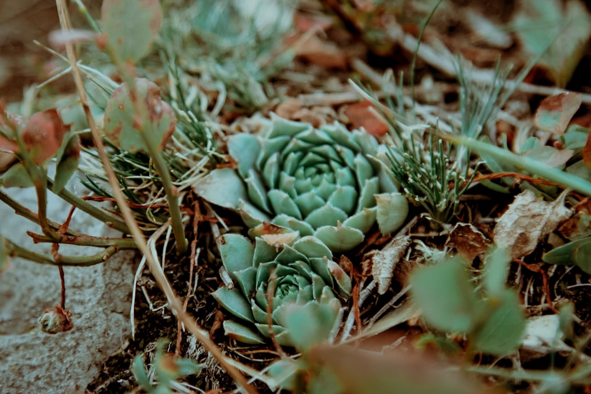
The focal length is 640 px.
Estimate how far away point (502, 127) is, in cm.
24.9
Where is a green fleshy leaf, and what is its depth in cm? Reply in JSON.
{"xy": [454, 298], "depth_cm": 14.4}
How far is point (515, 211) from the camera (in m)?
0.197
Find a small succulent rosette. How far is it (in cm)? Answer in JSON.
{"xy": [309, 181], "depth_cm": 21.7}
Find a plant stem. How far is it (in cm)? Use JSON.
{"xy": [62, 259], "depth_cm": 18.0}
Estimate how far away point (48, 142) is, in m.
0.171
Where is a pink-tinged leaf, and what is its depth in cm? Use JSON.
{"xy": [132, 121], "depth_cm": 16.8}
